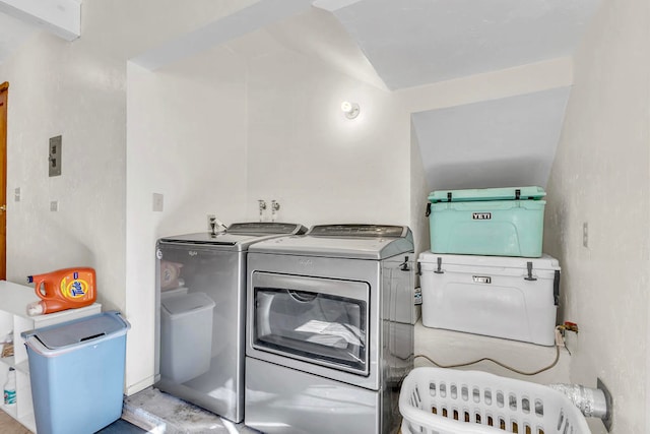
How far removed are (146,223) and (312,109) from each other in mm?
1498

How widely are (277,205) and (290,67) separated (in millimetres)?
1191

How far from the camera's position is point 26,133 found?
2.69 meters

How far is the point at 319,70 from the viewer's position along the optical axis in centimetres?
253

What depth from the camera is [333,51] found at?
215cm

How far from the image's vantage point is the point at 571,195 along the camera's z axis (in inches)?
66.4

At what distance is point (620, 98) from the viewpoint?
106 cm

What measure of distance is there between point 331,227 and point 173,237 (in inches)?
41.7

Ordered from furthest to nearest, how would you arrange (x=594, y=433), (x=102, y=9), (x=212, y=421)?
1. (x=102, y=9)
2. (x=212, y=421)
3. (x=594, y=433)

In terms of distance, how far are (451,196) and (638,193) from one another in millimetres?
1115

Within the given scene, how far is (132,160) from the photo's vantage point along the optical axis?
6.46 ft

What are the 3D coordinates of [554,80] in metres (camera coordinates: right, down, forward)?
(1.26, -0.75, 1.72)

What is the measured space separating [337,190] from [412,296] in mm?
939

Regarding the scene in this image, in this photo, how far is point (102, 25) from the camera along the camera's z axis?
2.09 metres

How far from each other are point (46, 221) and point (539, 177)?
3815 millimetres

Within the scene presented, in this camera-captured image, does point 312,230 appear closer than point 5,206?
Yes

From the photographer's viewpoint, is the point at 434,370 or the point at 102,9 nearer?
the point at 434,370

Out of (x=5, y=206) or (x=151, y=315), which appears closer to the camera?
(x=151, y=315)

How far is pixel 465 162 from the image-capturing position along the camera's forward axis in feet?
7.55

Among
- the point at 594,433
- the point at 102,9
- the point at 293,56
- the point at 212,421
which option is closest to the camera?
the point at 594,433

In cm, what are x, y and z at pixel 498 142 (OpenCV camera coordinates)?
(118, -50, 212)

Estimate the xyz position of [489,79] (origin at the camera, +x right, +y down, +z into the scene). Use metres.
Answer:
(0.98, -0.82, 1.87)

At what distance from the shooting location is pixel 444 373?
152 cm
